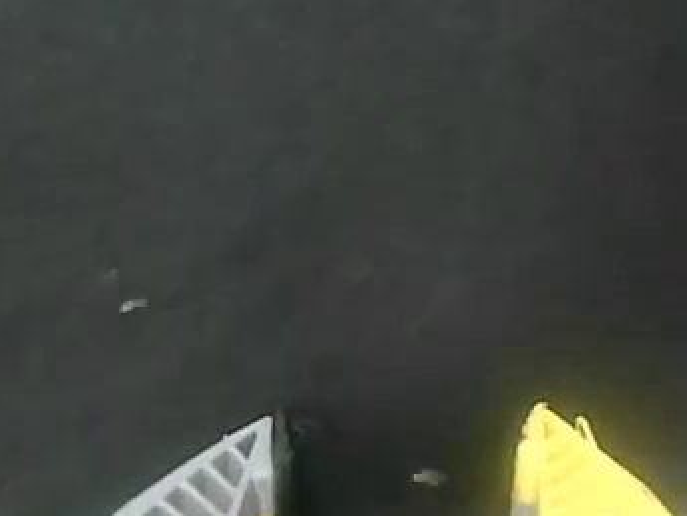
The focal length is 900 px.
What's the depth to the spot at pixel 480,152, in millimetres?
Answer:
145 mm
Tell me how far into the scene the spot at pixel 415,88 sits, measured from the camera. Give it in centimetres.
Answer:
14.5 cm
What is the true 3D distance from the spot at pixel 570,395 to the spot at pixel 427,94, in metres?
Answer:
0.054 m
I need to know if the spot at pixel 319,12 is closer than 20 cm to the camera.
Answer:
yes
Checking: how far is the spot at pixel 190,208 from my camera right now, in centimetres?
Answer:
14.2 cm
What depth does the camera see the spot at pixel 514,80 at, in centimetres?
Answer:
14.6 cm
